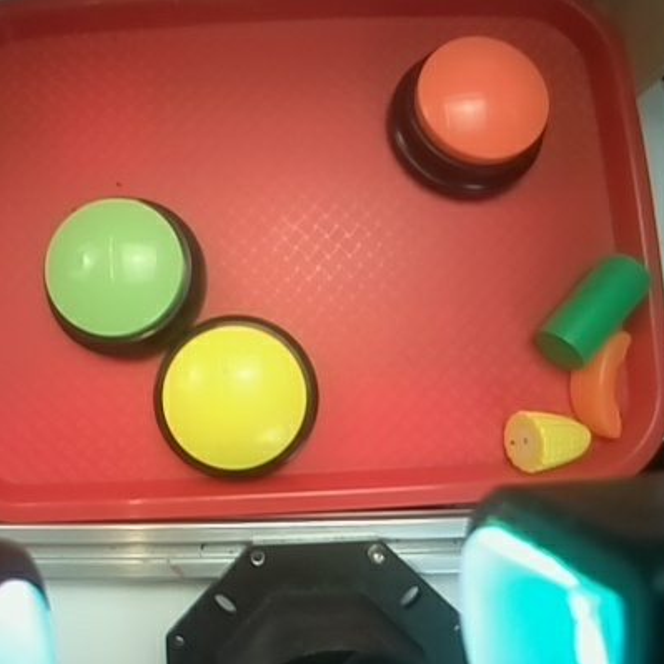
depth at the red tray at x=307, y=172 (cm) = 31.0
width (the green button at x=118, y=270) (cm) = 7.5
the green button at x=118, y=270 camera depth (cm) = 27.7
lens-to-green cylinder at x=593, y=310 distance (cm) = 27.8
